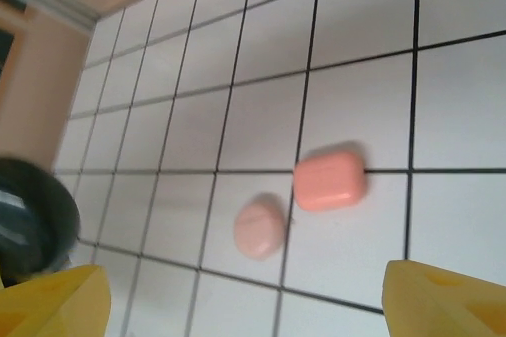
**Question:** Which is closer to the gripper's fingertips, the black case at pixel (12, 213) or the pink rounded-rectangular case at pixel (330, 180)?
**Answer:** black case

**Question:** Say the paler round pink case at pixel (260, 227) slides left. Does it end up farther from the gripper? Yes or no?
**Answer:** No

**Question:** to bring the paler round pink case at pixel (260, 227) to the black case at pixel (12, 213), closer to camera or farther from camera?
**Answer:** closer

